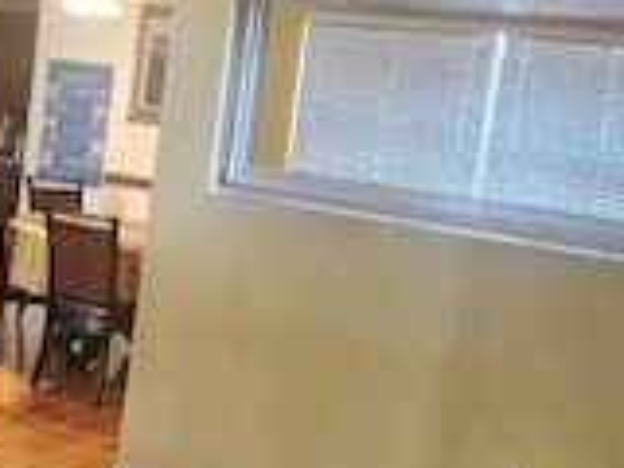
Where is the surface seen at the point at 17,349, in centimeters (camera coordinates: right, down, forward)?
(-158, 61, 565)

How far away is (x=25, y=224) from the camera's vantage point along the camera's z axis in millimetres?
5376

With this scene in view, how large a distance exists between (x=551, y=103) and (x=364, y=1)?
628mm

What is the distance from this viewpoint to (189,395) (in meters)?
3.70

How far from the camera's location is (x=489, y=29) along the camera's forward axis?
10.6ft

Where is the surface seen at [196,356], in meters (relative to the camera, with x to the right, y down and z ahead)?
(-0.40, 0.42, 3.68)

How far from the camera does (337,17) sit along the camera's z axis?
11.2 feet

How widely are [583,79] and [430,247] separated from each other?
62cm

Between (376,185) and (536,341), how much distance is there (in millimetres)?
642

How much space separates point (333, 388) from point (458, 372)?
0.40 metres

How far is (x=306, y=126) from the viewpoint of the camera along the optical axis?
347cm

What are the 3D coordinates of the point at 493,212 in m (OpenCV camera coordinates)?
(0.49, -0.06, 3.23)

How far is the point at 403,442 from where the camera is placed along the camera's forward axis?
133 inches

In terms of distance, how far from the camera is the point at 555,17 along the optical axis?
3143 mm

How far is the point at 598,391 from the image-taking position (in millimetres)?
3168

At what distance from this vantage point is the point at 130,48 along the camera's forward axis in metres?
7.58

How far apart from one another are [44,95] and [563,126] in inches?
214

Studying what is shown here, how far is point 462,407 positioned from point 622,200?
735 mm
